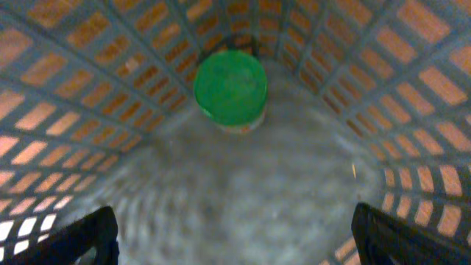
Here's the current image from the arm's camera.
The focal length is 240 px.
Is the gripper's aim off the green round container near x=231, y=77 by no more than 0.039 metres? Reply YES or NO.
YES
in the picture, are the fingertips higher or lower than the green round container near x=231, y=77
In the picture, the fingertips appear lower than the green round container near x=231, y=77.
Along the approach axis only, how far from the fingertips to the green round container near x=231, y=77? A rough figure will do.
The forward distance from the fingertips along the gripper's axis to the green round container near x=231, y=77 is 0.14 metres.
